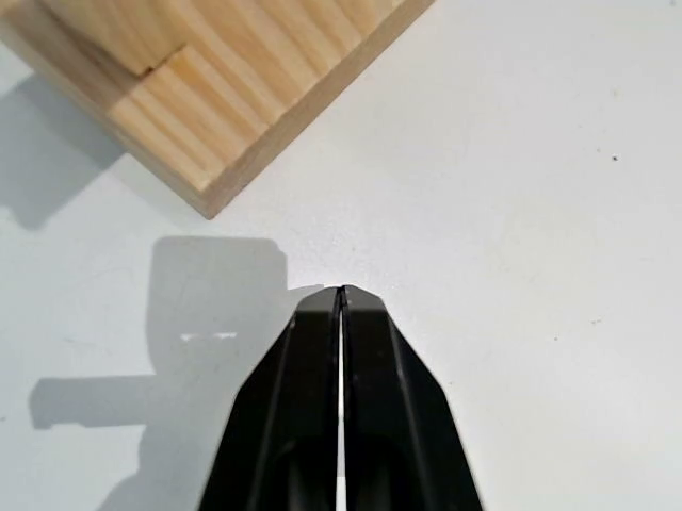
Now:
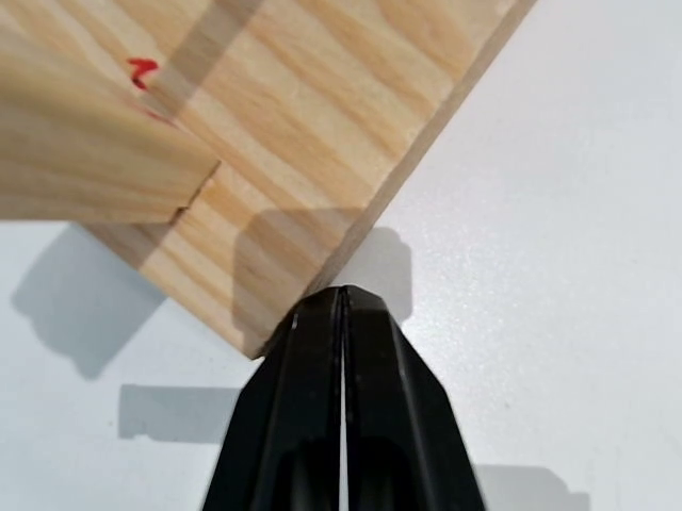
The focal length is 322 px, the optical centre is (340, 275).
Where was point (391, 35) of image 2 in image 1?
out of view
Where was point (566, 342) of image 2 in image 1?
[394, 217]
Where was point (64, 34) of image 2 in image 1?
out of view
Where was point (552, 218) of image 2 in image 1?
[399, 135]
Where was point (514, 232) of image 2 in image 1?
[374, 138]
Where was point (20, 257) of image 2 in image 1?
out of view
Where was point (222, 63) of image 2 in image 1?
out of view
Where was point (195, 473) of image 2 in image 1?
[79, 280]
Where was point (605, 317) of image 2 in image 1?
[419, 205]
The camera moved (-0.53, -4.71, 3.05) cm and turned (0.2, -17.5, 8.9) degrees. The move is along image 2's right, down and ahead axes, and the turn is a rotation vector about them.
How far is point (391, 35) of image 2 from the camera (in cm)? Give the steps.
Match in image 1: out of view, so can't triangulate
Depth ≈ 8.2 cm
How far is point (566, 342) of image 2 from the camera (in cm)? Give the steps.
Match in image 1: (394, 217)
Lens distortion: small
Without the rotation = (394, 217) rotated by (-0.2, 17.5, -8.9) degrees = (493, 196)
Disparity in y = 196 − 342 = -146 px
Pixels from centre = 196 − 275 = -79 px
Depth = (focal length × move down − pixels from centre × move ahead) / disparity = (322 × (-4.71) − (-79) × 3.05) / (-146) = (-1516.62 − (-240.95)) / (-146) = -1275.67 / (-146) = 8.7 cm
